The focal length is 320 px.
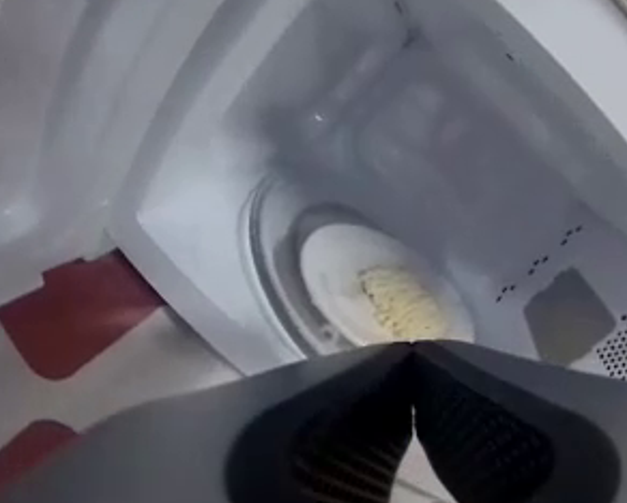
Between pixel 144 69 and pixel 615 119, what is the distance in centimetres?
16.4

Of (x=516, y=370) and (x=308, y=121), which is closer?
(x=516, y=370)

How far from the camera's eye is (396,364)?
3.81 inches

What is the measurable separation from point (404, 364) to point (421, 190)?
28.1 centimetres

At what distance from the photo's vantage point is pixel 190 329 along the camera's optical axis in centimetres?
18.5

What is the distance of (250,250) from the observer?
18.7 centimetres

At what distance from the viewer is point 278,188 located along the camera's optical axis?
0.793 ft

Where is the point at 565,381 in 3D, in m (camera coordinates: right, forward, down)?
(0.061, 0.066, 0.036)

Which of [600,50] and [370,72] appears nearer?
[600,50]

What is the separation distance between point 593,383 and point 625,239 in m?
0.246

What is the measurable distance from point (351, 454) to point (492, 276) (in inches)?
13.07

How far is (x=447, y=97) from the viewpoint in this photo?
294 millimetres

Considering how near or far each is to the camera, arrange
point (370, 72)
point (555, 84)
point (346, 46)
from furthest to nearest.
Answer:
1. point (370, 72)
2. point (346, 46)
3. point (555, 84)

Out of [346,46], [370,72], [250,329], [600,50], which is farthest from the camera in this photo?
[370,72]

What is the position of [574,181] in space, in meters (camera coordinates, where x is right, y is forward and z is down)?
(0.261, 0.254, -0.062)

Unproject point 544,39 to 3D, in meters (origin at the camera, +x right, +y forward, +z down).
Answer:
(0.072, 0.072, -0.067)

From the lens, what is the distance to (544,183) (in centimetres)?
28.7

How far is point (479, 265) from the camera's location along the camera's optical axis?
0.352m

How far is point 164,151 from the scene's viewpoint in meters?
0.140

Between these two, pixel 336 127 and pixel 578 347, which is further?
pixel 336 127

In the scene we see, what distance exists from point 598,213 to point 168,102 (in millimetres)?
369

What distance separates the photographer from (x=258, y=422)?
0.073 meters

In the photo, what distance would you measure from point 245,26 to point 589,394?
0.159 metres
